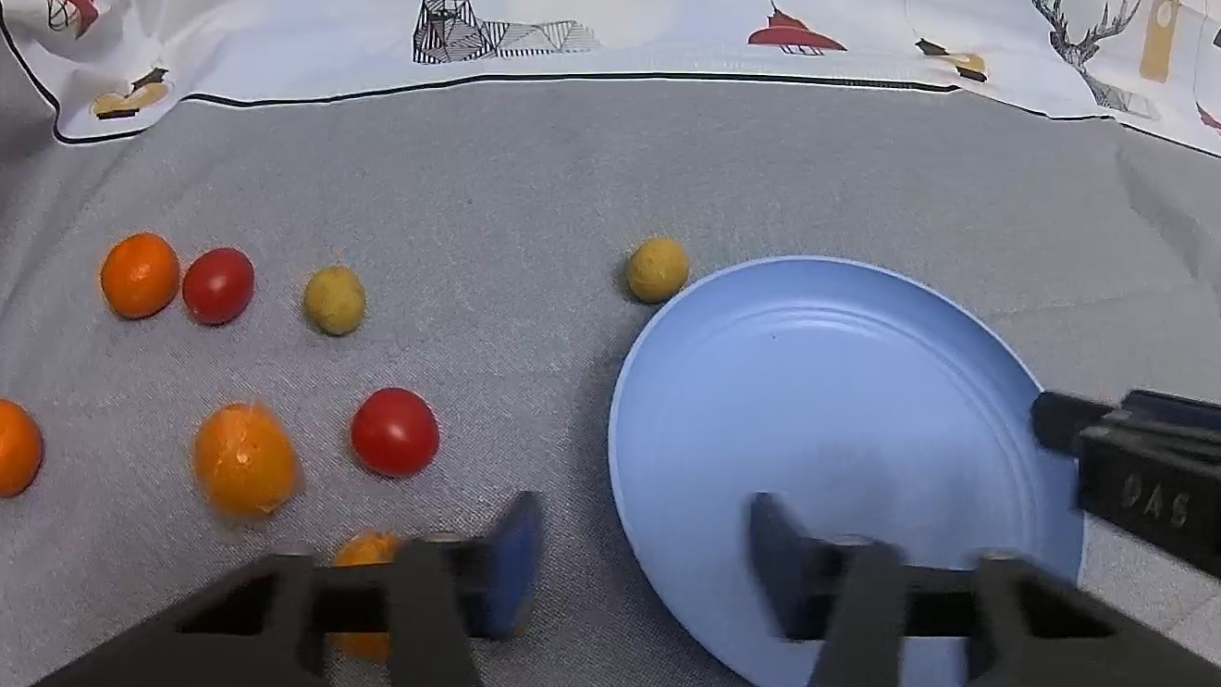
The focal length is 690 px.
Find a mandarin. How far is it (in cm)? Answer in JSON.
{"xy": [139, 275], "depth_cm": 23.6}
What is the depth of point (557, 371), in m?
0.277
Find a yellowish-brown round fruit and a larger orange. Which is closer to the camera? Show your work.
Yellowish-brown round fruit: at (658, 269), depth ~ 30.0 cm
Larger orange: at (244, 460), depth ~ 19.3 cm
Depths: 19.3 < 30.0
Closer: larger orange
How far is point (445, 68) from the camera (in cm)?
39.2
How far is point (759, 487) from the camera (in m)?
0.254
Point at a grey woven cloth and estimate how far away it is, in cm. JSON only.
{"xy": [502, 167], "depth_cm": 34.4}
